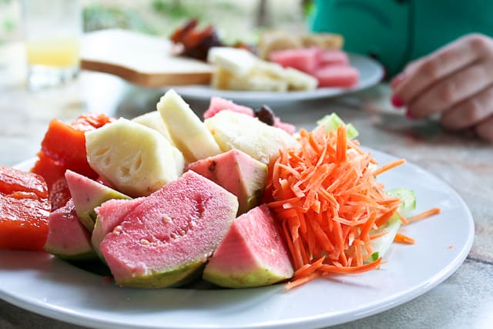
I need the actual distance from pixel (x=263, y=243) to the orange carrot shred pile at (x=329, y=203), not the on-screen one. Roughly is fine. Best guess: 5 cm.
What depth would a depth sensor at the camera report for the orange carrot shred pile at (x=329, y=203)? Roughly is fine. Roughly 46 cm from the viewpoint.
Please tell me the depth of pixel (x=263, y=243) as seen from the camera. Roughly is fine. Approximately 44 cm.
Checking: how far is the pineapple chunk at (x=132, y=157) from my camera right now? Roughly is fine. Depth: 46 cm.
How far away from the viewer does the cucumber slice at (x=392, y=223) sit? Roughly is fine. 48 cm from the camera.
